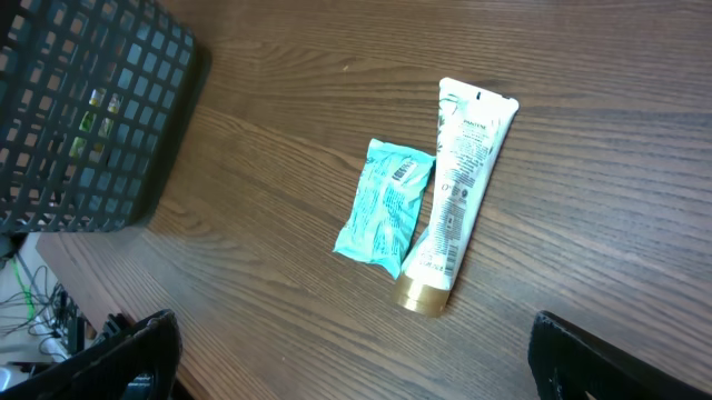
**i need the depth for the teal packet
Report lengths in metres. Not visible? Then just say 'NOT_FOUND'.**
0.352 meters

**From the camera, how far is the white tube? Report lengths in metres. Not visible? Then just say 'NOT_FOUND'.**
0.308 meters

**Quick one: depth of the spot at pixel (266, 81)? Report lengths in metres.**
0.525 meters

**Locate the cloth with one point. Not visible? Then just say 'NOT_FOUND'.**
NOT_FOUND

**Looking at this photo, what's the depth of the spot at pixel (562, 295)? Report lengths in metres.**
0.291 meters

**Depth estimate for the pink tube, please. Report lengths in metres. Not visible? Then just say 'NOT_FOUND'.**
NOT_FOUND

